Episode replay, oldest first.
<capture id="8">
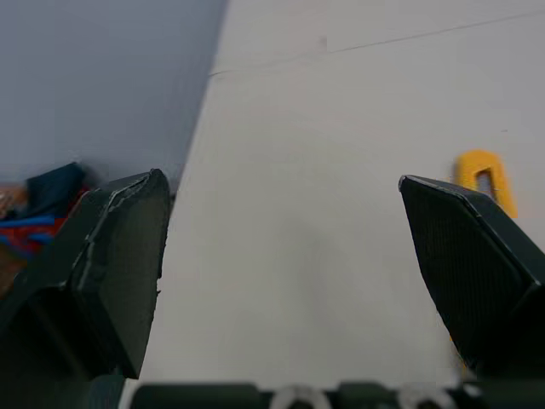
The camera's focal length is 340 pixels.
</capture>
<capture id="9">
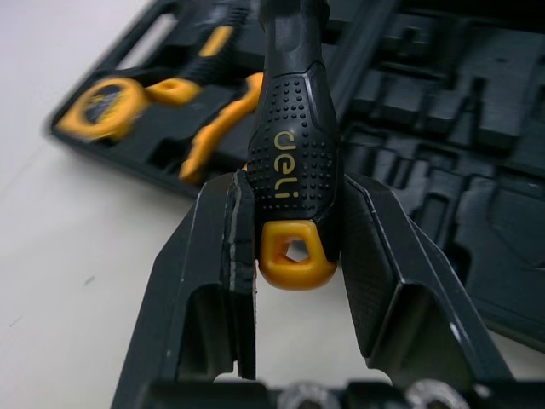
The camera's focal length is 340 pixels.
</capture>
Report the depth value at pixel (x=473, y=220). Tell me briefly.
Roughly 0.173 metres.
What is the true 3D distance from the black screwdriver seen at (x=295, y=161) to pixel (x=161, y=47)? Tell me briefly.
Roughly 0.217 metres.
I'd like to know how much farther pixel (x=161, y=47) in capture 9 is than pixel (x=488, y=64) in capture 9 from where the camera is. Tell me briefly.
Something like 0.055 metres.
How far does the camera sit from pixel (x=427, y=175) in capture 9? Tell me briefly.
About 0.183 metres.
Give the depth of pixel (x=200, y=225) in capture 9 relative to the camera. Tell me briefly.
0.066 metres or so.
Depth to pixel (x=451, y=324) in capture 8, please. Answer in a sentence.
Pixel (x=451, y=324) in capture 8 sits about 0.075 metres away.
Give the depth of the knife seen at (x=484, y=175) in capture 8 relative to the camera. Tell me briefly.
Roughly 0.203 metres.
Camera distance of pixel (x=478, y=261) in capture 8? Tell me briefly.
Somewhere near 0.065 metres.
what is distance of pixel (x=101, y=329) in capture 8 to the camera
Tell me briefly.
Maybe 0.058 metres.
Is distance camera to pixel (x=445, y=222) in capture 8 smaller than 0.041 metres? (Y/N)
N
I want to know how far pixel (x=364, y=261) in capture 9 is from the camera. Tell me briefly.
About 0.068 metres from the camera.
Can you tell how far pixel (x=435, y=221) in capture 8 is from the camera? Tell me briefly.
0.080 metres.
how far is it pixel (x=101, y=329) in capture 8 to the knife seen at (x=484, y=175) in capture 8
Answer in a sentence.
I'd say 0.220 metres.
